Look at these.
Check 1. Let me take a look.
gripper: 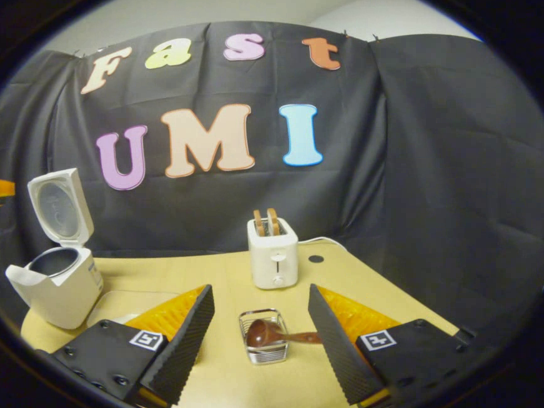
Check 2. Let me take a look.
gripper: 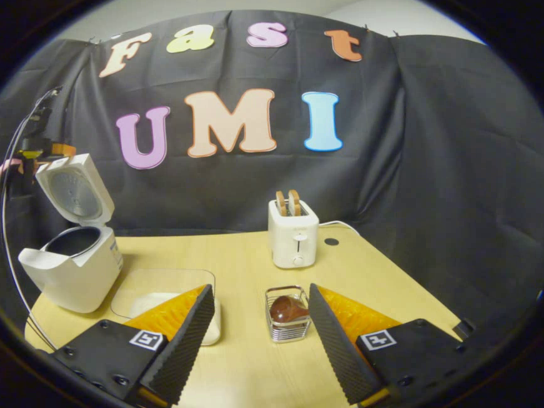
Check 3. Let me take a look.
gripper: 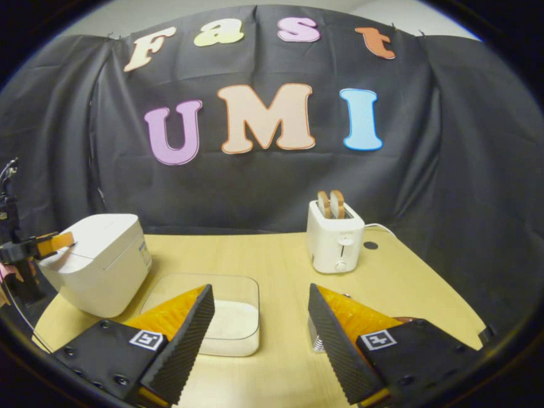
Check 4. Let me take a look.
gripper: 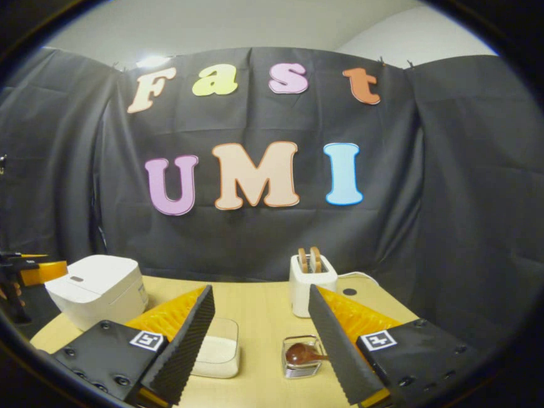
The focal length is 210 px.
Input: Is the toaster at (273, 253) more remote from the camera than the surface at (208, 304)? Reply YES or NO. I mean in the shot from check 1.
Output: YES
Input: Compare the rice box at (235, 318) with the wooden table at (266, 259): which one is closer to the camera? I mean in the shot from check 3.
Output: The rice box
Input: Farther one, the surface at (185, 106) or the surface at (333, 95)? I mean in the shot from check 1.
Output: The surface at (333, 95)
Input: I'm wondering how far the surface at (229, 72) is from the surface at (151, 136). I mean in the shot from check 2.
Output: 410 mm
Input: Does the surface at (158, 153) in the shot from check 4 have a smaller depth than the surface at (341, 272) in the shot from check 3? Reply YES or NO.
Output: NO
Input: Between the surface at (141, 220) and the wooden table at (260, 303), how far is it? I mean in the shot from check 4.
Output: 639 mm
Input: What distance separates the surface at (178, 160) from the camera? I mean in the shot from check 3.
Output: 679 mm
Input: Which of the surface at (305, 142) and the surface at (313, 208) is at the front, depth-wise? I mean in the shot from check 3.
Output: The surface at (313, 208)
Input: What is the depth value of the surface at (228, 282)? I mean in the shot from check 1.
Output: 518 mm
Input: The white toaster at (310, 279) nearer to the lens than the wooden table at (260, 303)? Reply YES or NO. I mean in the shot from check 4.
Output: YES
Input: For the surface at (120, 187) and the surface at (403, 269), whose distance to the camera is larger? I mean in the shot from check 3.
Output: The surface at (120, 187)
